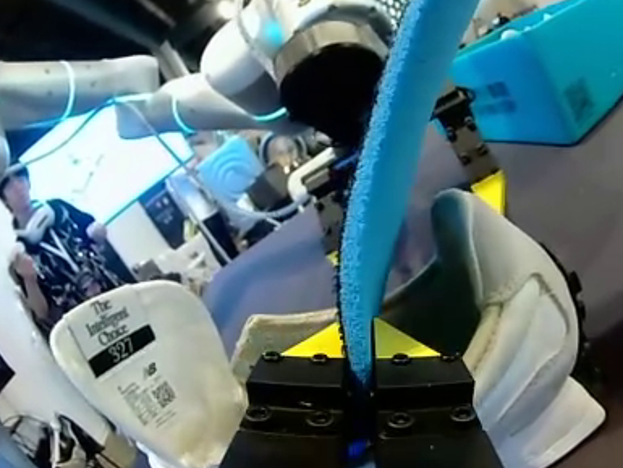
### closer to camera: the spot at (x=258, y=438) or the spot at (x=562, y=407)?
the spot at (x=258, y=438)

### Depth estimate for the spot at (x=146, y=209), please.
~4.344 m

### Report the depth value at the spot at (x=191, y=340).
~0.141 m

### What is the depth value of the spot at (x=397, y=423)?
~0.067 m

